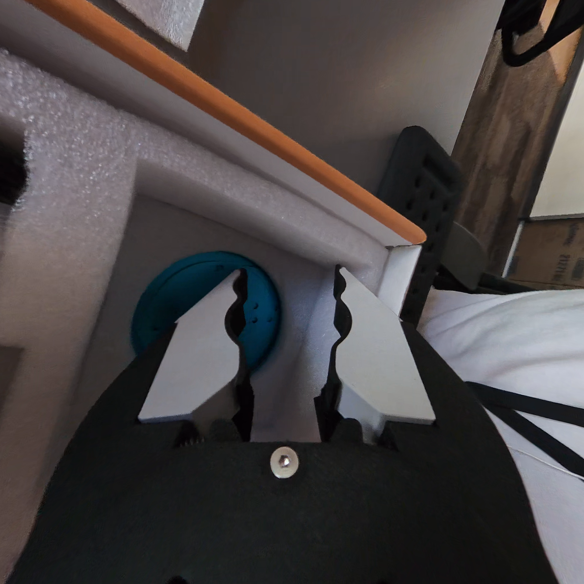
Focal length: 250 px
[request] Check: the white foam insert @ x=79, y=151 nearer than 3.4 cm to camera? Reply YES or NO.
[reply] NO
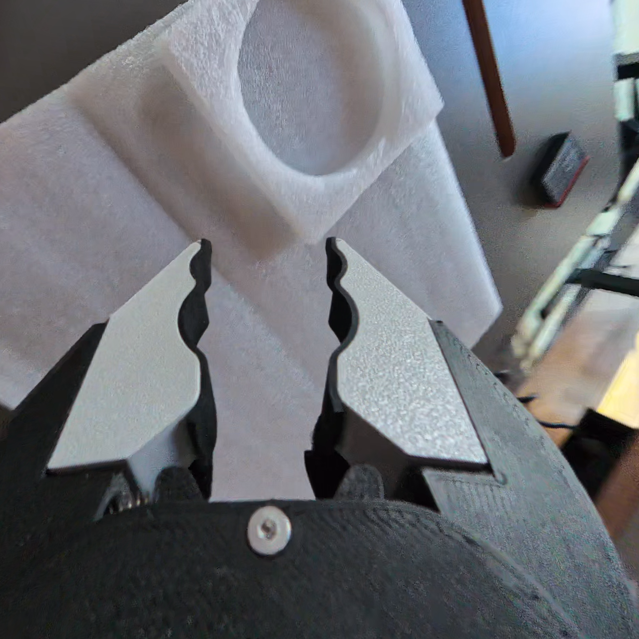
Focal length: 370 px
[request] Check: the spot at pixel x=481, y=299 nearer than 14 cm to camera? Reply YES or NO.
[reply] NO
